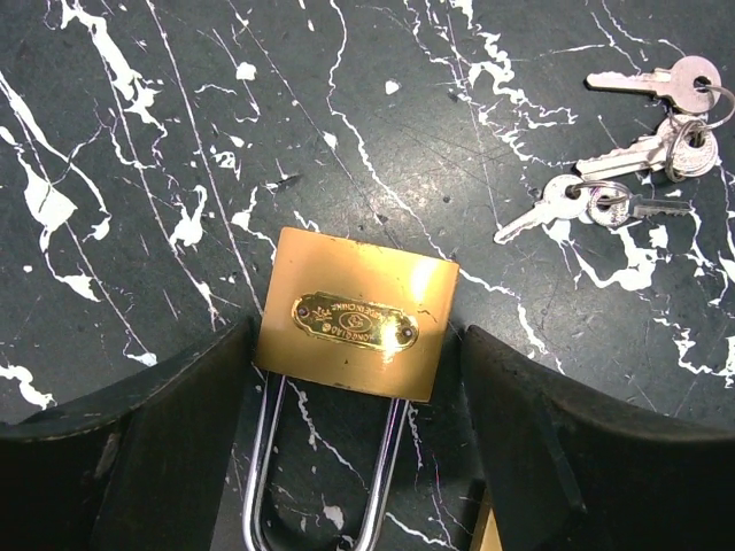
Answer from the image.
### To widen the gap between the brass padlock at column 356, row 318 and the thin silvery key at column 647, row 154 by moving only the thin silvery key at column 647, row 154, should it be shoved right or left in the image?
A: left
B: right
B

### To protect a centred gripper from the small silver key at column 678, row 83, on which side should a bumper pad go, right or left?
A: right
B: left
A

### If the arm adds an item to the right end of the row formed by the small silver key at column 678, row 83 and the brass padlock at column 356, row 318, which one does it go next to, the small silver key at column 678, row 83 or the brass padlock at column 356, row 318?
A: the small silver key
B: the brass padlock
A

